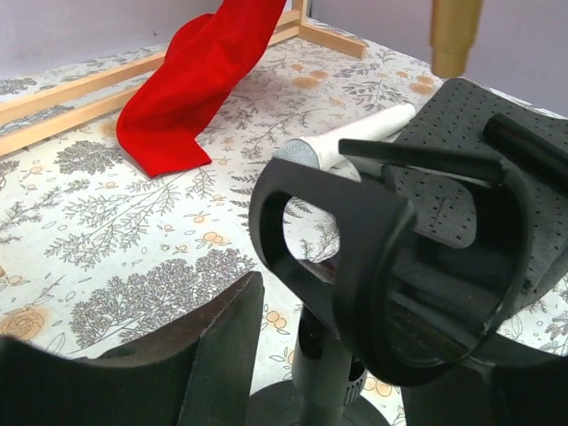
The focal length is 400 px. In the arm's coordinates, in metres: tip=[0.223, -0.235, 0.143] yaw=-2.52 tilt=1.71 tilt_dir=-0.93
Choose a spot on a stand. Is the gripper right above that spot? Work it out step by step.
Stand: at (326, 415)
Spot straight below the gripper: (327, 275)
Gap right in the image ≈ 0.004 m
Gap up in the image ≈ -0.040 m
Image right, in the arm's axes = (cos(yaw), sin(yaw)) = (cos(-2.52), sin(-2.52)) = (-0.813, -0.582)
Image up, in the arm's axes = (-sin(yaw), cos(yaw)) = (0.582, -0.813)
Move = gap right × image right + gap up × image up = 0.004 × (-0.813, -0.582) + (-0.040) × (0.582, -0.813) = (-0.027, 0.030) m
New position = tip + move = (0.223, -0.235) + (-0.027, 0.030) = (0.196, -0.205) m
Distance to move = √((-0.027)² + 0.030²) = 0.040 m
Lined up (within 0.02 m)? 0.040 ≥ 0.02, so no
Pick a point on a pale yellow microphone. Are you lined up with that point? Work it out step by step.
Pale yellow microphone: at (452, 23)
Spot straight below the gripper: (327, 275)
Gap right in the image ≈ 0.073 m
Gap up in the image ≈ 0.175 m
Image right, in the arm's axes = (cos(yaw), sin(yaw)) = (cos(-2.52), sin(-2.52)) = (-0.813, -0.582)
Image up, in the arm's axes = (-sin(yaw), cos(yaw)) = (0.582, -0.813)
Move = gap right × image right + gap up × image up = 0.073 × (-0.813, -0.582) + 0.175 × (0.582, -0.813) = (0.043, -0.185) m
New position = tip + move = (0.223, -0.235) + (0.043, -0.185) = (0.266, -0.420) m
Distance to move = √(0.043² + (-0.185)²) = 0.190 m
Lined up (within 0.02 m)? 0.190 ≥ 0.02, so no
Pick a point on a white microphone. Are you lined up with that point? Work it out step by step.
White microphone: at (310, 151)
Spot straight below the gripper: (327, 275)
Gap right in the image ≈ -0.008 m
Gap up in the image ≈ 0.222 m
Image right, in the arm's axes = (cos(yaw), sin(yaw)) = (cos(-2.52), sin(-2.52)) = (-0.813, -0.582)
Image up, in the arm's axes = (-sin(yaw), cos(yaw)) = (0.582, -0.813)
Move = gap right × image right + gap up × image up = -0.008 × (-0.813, -0.582) + 0.222 × (0.582, -0.813) = (0.136, -0.176) m
New position = tip + move = (0.223, -0.235) + (0.136, -0.176) = (0.359, -0.411) m
Distance to move = √(0.136² + (-0.176)²) = 0.222 m
Lined up (within 0.02 m)? 0.222 ≥ 0.02, so no
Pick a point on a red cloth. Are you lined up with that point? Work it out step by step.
Red cloth: at (218, 45)
Spot straight below the gripper: (327, 275)
Gap right in the image ≈ -0.114 m
Gap up in the image ≈ 0.335 m
Image right, in the arm's axes = (cos(yaw), sin(yaw)) = (cos(-2.52), sin(-2.52)) = (-0.813, -0.582)
Image up, in the arm's axes = (-sin(yaw), cos(yaw)) = (0.582, -0.813)
Move = gap right × image right + gap up × image up = -0.114 × (-0.813, -0.582) + 0.335 × (0.582, -0.813) = (0.288, -0.206) m
New position = tip + move = (0.223, -0.235) + (0.288, -0.206) = (0.511, -0.441) m
Distance to move = √(0.288² + (-0.206)²) = 0.354 m
Lined up (within 0.02 m)? 0.354 ≥ 0.02, so no
